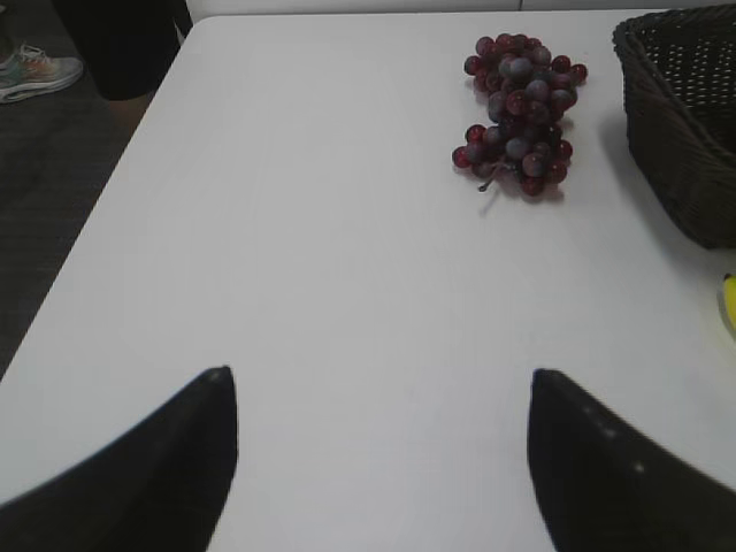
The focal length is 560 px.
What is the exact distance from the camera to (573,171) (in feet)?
1.56

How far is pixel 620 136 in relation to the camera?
499 millimetres

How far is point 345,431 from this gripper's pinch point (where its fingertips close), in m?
0.24

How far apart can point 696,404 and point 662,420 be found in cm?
2.5

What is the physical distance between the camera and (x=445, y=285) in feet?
1.34

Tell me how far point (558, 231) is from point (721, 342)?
129mm

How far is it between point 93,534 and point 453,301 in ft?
1.14

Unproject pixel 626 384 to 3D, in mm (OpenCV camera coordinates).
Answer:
(160, 79, 354)

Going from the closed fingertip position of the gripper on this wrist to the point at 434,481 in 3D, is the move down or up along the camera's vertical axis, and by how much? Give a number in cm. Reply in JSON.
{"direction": "down", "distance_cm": 9.6}

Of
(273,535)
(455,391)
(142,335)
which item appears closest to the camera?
(273,535)

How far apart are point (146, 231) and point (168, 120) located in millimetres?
144

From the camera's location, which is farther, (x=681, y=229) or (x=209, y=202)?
(x=209, y=202)

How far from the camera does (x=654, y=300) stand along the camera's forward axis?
39.1 cm

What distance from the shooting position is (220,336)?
39.2 cm

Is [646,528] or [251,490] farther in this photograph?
[251,490]

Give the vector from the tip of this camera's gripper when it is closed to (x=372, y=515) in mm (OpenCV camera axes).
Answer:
(0, 111, 193)

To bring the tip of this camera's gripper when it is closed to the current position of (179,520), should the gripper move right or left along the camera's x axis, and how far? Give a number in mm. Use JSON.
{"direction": "left", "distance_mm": 33}

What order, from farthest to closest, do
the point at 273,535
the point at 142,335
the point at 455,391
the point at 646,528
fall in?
the point at 142,335
the point at 455,391
the point at 273,535
the point at 646,528

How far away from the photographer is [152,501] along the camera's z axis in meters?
0.08

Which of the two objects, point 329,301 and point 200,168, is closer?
point 329,301

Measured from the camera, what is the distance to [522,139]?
1.455 feet

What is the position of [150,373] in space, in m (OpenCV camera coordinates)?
(-0.144, 0.077, 0.377)

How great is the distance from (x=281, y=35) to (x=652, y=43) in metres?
0.38

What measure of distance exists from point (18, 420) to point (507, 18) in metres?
0.59

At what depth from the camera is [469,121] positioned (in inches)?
20.60

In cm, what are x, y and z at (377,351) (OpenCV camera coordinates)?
(0.6, 6.3, 37.8)

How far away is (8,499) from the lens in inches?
12.92
